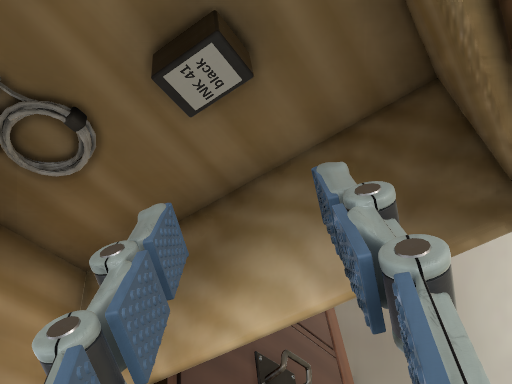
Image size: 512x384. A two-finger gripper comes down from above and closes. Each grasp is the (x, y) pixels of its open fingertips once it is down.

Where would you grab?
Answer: [[159, 19], [248, 86]]

